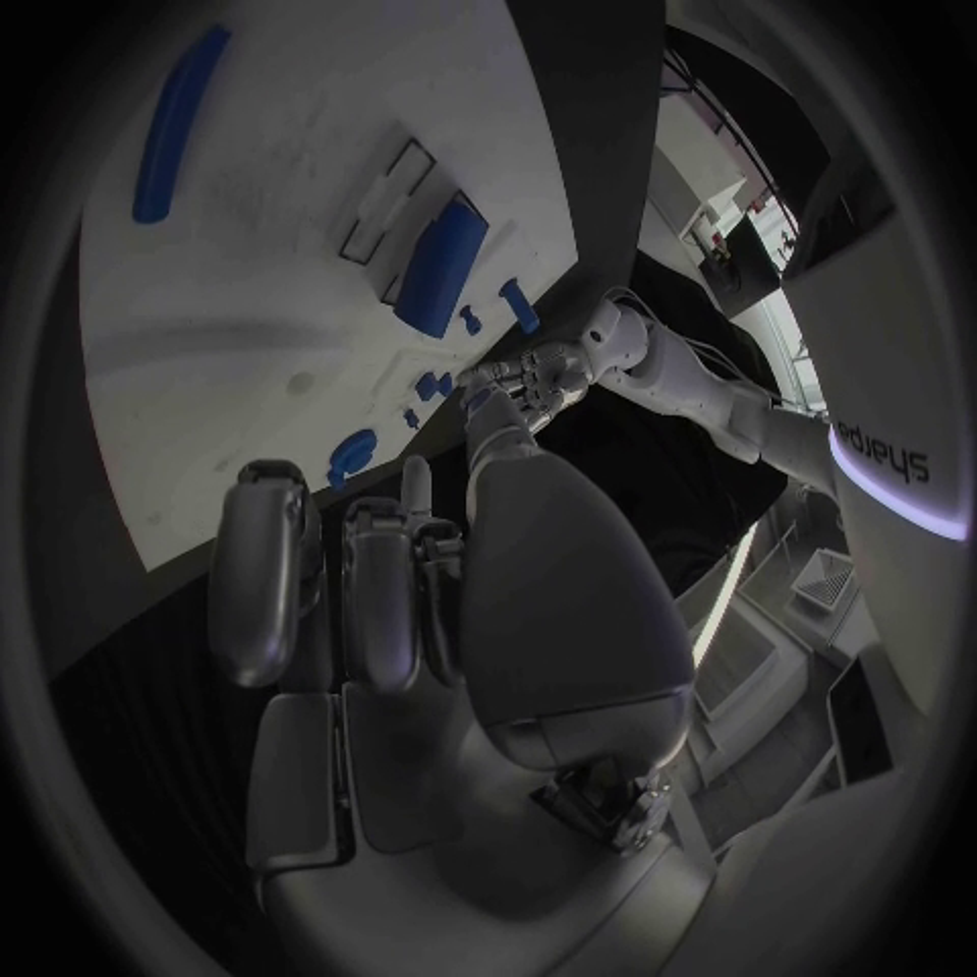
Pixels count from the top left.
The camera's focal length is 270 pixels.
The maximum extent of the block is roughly 2.5 inches.
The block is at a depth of 4.9 inches.
